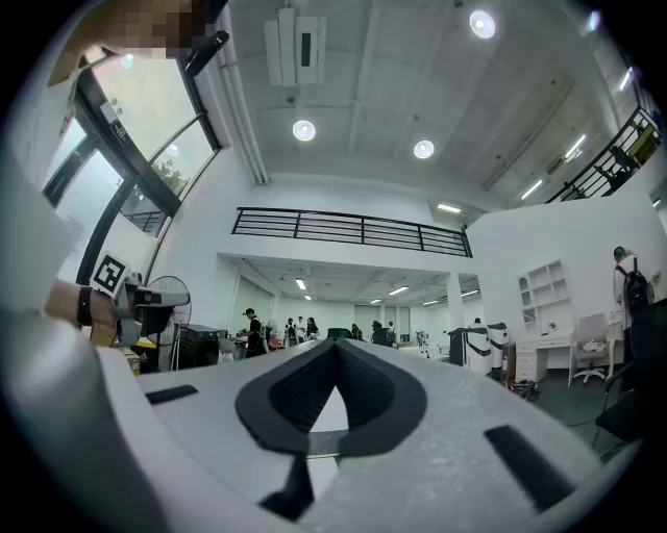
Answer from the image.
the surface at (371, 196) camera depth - 425 cm.
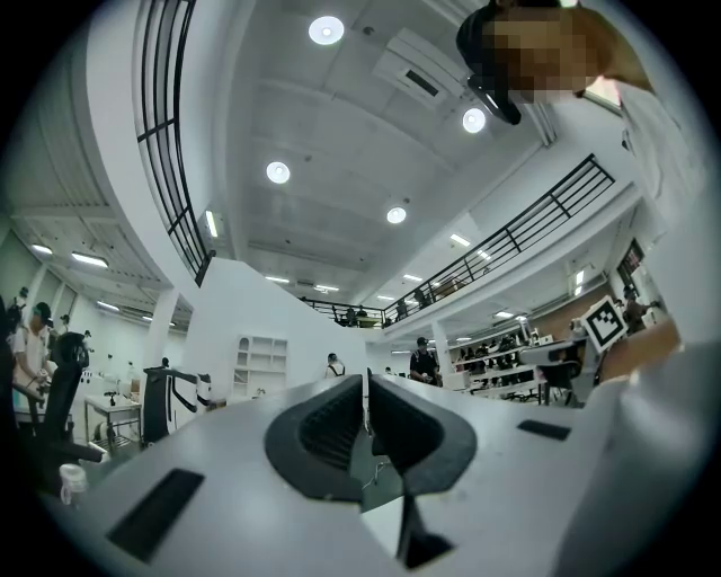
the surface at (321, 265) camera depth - 747 cm.
